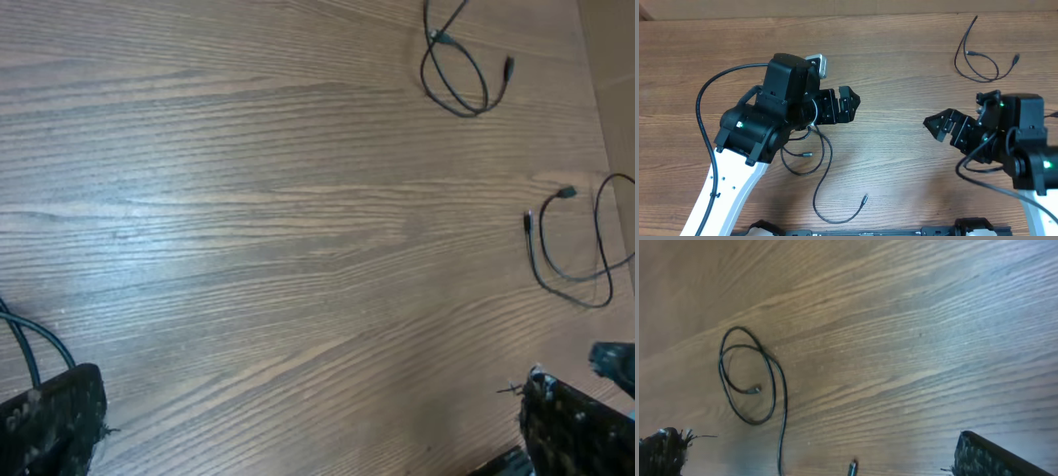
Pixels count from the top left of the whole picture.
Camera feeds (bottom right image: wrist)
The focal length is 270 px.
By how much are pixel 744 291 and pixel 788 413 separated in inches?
9.11

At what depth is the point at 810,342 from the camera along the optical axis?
0.414 metres

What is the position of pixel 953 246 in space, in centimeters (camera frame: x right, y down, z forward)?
(11.3, -12.1, 30.2)

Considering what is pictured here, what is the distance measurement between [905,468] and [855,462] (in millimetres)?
73

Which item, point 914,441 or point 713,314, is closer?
point 914,441

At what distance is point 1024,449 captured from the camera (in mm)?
291

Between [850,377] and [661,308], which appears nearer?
[850,377]

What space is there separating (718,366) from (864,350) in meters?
0.340

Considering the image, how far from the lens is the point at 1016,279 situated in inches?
10.91

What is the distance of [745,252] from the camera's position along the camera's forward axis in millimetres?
470

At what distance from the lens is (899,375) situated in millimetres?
349

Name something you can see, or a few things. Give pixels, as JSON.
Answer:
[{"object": "coiled cord", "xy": [785, 395]}]

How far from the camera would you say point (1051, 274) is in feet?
0.864

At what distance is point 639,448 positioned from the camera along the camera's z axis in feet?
0.232

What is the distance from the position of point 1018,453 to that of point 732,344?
0.468 meters

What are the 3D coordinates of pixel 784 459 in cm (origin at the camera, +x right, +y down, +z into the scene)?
(-11.1, 17.4, 47.0)

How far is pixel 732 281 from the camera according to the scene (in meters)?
0.495

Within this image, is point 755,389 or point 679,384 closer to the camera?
point 755,389
